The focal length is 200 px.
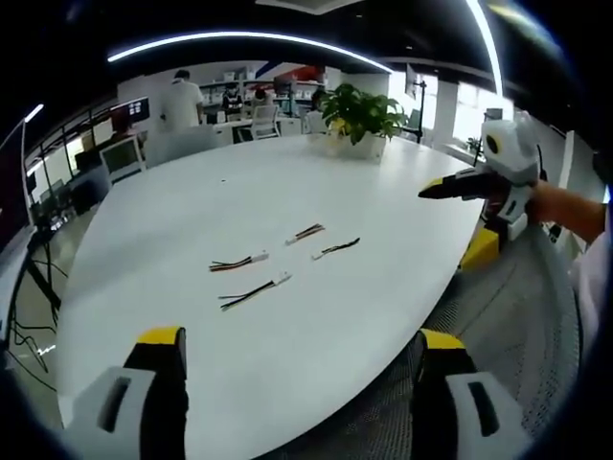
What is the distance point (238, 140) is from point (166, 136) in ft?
8.325

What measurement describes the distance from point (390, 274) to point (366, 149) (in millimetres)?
633

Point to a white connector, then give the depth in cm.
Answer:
(238, 263), 28.9 cm

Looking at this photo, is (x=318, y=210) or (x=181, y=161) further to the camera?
(x=181, y=161)

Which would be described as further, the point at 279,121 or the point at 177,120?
the point at 279,121

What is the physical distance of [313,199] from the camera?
45.7 cm

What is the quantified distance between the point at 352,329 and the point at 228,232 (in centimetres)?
26.8

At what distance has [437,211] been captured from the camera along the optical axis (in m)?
0.442

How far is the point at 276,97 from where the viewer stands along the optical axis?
386.1 cm

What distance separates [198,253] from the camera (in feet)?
0.996

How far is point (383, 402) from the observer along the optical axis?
0.134 m

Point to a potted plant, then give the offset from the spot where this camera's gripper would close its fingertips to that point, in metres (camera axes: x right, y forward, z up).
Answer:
(361, 116), offset (0.215, 0.533, 0.514)

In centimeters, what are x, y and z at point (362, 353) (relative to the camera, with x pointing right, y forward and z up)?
(5.9, 18.3, -12.3)

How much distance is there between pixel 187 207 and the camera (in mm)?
435

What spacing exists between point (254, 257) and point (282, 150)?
0.719 m

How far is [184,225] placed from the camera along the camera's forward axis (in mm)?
371

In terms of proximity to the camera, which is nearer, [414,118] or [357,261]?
[357,261]

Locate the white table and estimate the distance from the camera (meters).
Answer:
(316, 172), 0.614 meters

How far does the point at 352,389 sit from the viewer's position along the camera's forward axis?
0.493 feet

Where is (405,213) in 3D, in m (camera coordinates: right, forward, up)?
(0.228, 0.423, 0.055)
